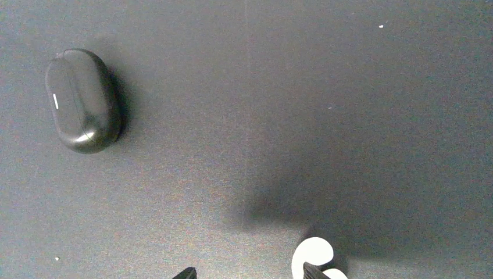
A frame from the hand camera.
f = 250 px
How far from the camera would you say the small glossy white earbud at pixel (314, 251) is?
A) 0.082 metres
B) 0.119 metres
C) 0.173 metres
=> B
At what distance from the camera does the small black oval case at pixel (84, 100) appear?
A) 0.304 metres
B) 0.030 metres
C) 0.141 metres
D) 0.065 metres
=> C
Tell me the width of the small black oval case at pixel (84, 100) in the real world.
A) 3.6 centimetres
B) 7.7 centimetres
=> A
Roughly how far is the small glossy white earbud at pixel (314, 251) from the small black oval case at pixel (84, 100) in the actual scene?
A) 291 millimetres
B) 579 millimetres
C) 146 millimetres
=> C
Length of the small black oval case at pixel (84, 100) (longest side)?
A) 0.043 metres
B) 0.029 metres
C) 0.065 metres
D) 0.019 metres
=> C
